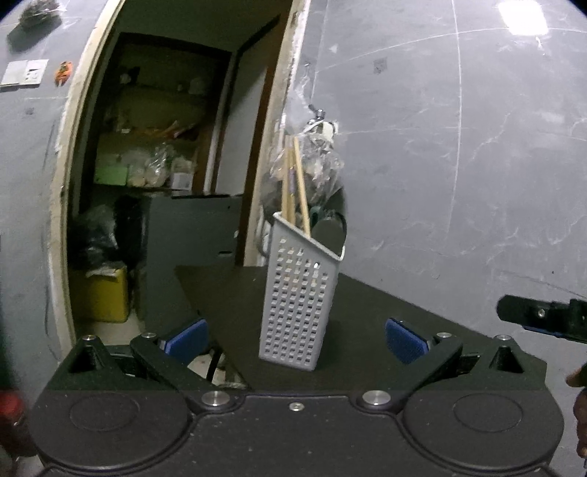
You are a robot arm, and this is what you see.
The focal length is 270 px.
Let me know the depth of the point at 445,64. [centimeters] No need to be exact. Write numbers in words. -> Fifty-one centimetres
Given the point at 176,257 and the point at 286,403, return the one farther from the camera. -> The point at 176,257
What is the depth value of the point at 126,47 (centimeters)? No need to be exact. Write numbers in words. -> One hundred thirty-seven centimetres
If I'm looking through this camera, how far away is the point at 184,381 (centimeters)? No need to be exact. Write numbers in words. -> Six centimetres
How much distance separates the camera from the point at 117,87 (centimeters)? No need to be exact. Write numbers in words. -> One hundred forty-five centimetres
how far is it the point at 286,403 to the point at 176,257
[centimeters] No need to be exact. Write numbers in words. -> One hundred twenty-nine centimetres
